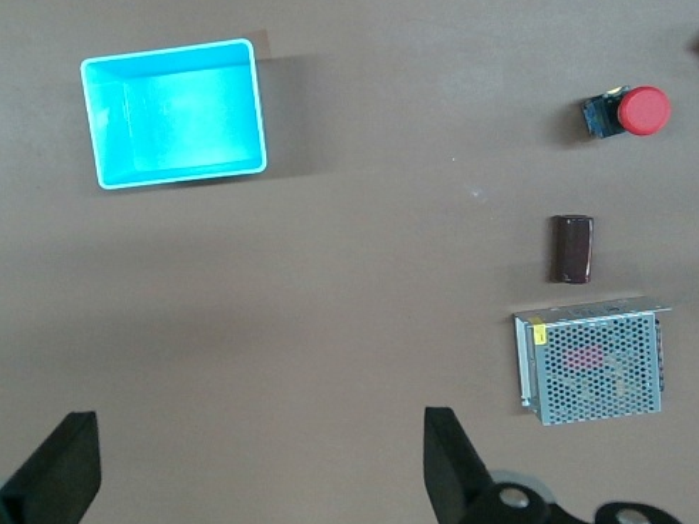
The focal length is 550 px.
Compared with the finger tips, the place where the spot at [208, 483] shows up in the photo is lower.
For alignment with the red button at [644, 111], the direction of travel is right.
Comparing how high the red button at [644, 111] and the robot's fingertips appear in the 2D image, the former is higher.
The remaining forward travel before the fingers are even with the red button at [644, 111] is 28.4 centimetres.
